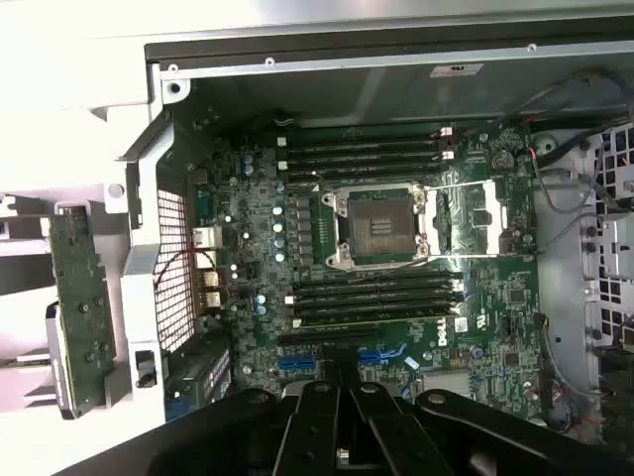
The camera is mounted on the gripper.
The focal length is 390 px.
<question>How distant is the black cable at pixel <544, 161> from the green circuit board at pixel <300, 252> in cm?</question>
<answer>Close to 24.9 cm.</answer>
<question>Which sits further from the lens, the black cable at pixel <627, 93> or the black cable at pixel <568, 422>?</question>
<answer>Farther: the black cable at pixel <568, 422></answer>
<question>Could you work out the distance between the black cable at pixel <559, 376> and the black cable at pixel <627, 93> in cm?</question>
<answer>I get 24.9 cm.</answer>
